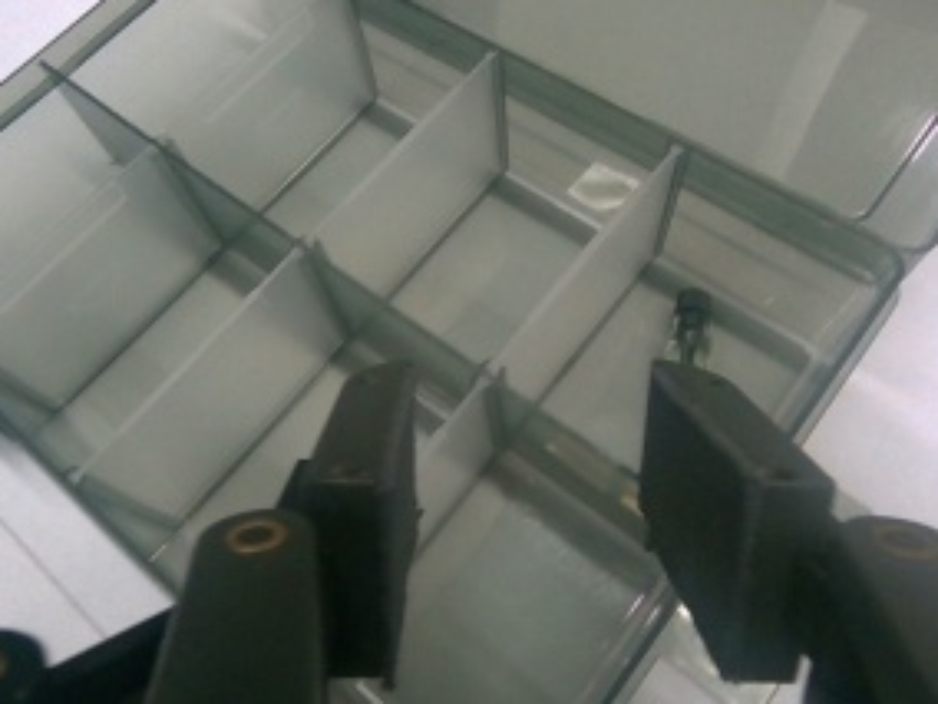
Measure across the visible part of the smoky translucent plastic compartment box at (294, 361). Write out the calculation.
Real size ≈ 14.2 cm
Edge pixels: (154, 571), (505, 47)
Size in pixels = sqrt((505 - 154)^2 + (571 - 47)^2) = 631 px
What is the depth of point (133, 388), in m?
0.18
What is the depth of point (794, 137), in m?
0.19
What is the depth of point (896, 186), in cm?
18.3
